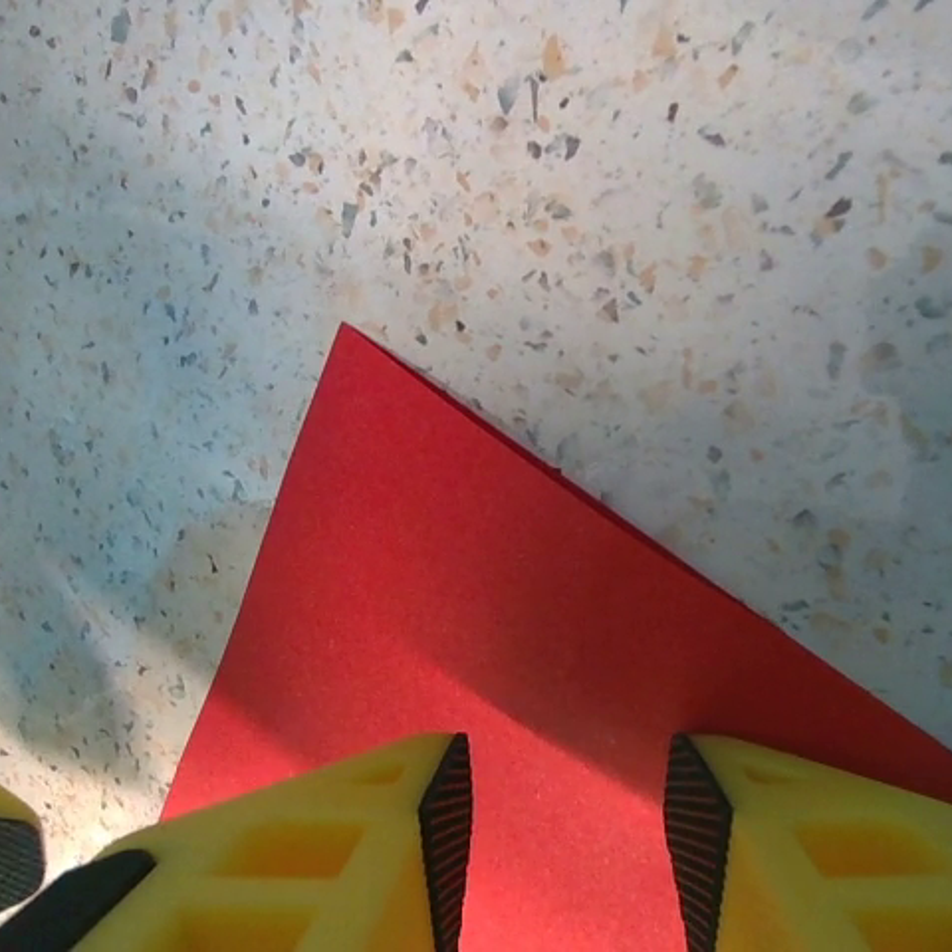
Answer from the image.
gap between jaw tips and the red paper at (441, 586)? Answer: 1.2 inches
